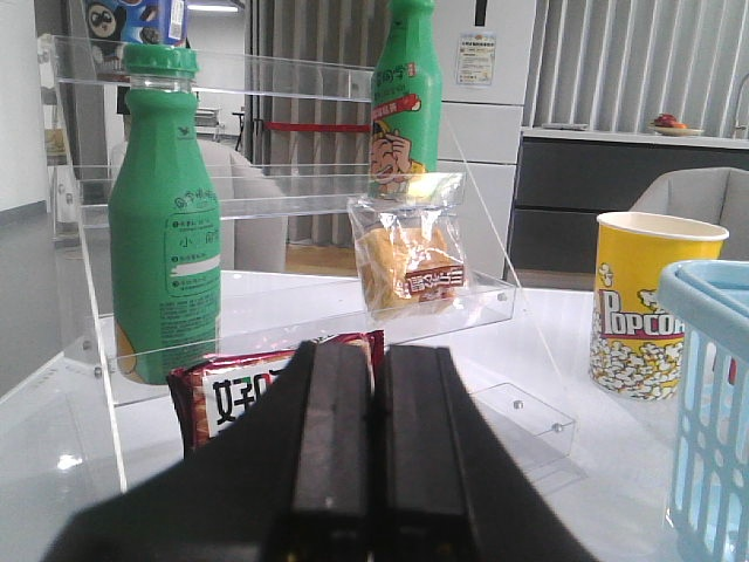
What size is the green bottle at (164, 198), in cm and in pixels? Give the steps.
Real size ≈ 19.7 cm
Edge pixels: (164, 46), (164, 382)
Size in the image = 382 - 46 = 336 px
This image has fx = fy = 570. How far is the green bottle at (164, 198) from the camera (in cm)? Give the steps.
Depth = focal length · real size / size in the image = 570 · 19.7 / 336 = 33.4 cm
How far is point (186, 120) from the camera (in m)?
0.342
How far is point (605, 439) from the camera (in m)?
0.520
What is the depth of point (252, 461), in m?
0.077
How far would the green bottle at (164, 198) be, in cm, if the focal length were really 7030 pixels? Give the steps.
Depth = focal length · real size / size in the image = 7030 · 19.7 / 336 = 412.2 cm
